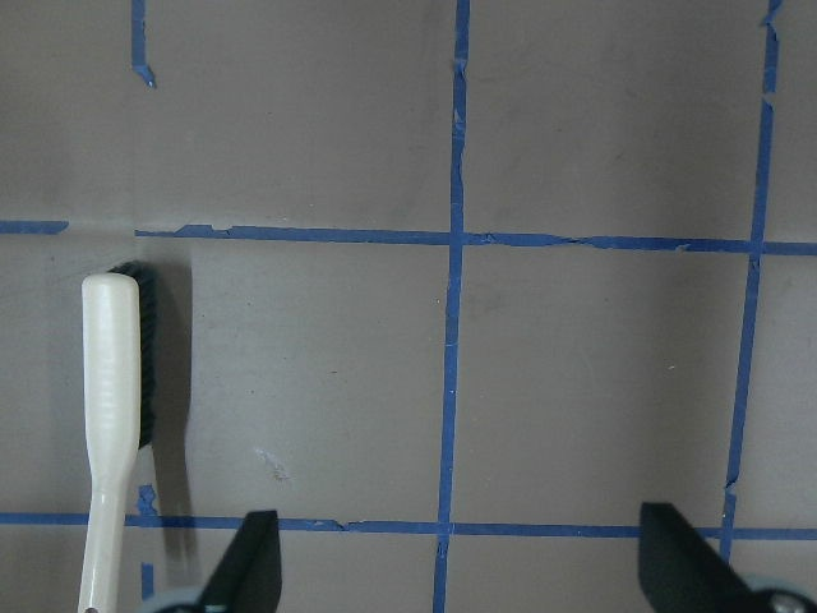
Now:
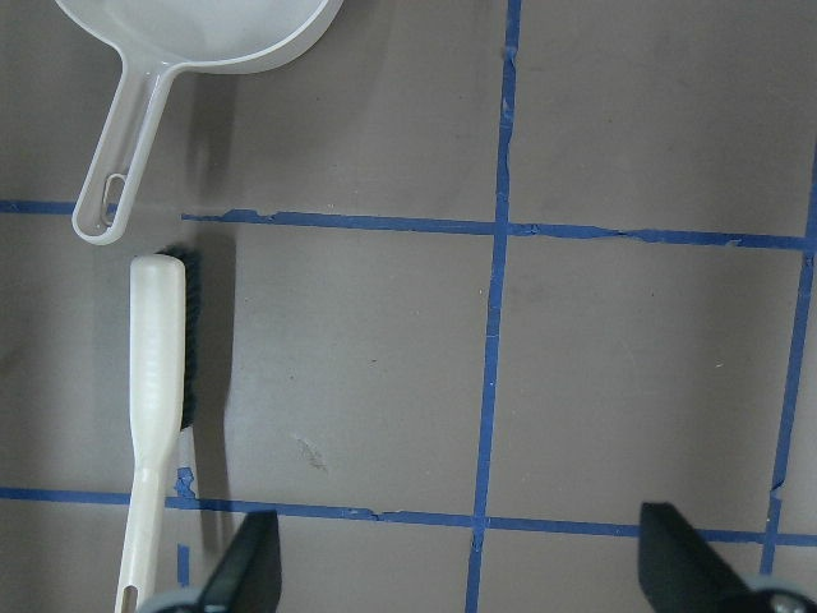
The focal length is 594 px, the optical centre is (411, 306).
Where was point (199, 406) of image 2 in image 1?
[159, 423]
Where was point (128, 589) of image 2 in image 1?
[88, 611]
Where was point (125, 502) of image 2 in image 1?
[84, 523]
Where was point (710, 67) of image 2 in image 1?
[655, 76]
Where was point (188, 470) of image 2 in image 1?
[149, 488]
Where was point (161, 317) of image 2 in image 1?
[115, 336]
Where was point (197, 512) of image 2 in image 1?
[159, 530]
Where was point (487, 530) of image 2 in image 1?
[451, 536]
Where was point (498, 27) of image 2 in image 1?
[448, 39]
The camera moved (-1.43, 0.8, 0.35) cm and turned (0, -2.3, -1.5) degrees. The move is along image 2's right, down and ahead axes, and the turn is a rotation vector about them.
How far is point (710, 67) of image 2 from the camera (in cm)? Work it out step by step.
Same point in image 1: (655, 76)
Lens distortion: small
With the camera's turn undone = (655, 76) rotated by (0, 2.3, 1.5) degrees = (689, 79)
Disparity in x = 689 - 710 = -21 px
Pixels from centre = 689 - 411 = 278 px
Depth = (focal length × move right - pixels from centre × move ahead) / disparity = (594 × (-1.43) - 278 × 0.35) / (-21) = (-849.42 - 97.3) / (-21) = -946.72 / (-21) = 45.1 cm
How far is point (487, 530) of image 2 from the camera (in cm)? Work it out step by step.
Same point in image 1: (451, 536)
Lens distortion: small
With the camera's turn undone = (451, 536) rotated by (0, 2.3, 1.5) degrees = (469, 538)
Disparity in x = 469 - 487 = -18 px
Pixels from centre = 469 - 411 = 58 px
Depth = (focal length × move right - pixels from centre × move ahead) / disparity = (594 × (-1.43) - 58 × 0.35) / (-18) = (-849.42 - 20.3) / (-18) = -869.72 / (-18) = 48.3 cm
